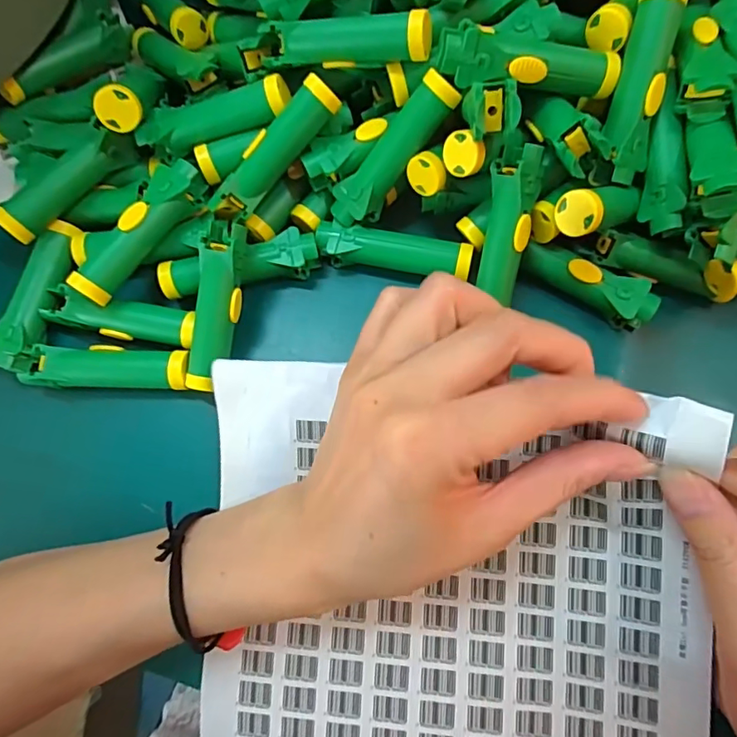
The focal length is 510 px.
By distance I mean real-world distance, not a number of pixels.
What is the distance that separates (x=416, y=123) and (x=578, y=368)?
142 mm

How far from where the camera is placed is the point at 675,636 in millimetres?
197

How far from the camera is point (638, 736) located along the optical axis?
0.20 meters

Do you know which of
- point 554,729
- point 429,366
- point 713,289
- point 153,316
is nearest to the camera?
point 429,366

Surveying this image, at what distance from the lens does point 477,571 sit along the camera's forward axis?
22.1 centimetres

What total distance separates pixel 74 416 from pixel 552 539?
0.33 meters

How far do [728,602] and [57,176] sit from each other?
13.35 inches

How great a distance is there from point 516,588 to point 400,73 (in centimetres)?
23.8

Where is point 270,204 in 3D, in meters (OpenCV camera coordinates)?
(-0.051, -0.087, 0.275)

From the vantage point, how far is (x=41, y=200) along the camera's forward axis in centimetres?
26.5

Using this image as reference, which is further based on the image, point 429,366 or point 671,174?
point 671,174

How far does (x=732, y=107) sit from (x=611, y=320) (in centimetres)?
10.4

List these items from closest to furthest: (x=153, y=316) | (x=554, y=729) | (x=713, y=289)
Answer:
(x=554, y=729) < (x=713, y=289) < (x=153, y=316)

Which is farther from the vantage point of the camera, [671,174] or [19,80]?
[19,80]

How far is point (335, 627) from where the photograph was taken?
9.04 inches

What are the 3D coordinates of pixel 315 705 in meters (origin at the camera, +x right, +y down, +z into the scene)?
(-0.023, 0.147, 0.226)

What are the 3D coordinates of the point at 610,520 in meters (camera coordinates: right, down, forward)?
(0.099, 0.062, 0.206)

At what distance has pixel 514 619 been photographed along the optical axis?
8.54 inches

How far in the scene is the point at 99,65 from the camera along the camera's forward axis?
30.9 centimetres

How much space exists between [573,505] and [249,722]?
0.17m

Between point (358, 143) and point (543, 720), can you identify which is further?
point (358, 143)

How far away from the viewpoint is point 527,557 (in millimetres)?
217

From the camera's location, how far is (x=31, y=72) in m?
0.29
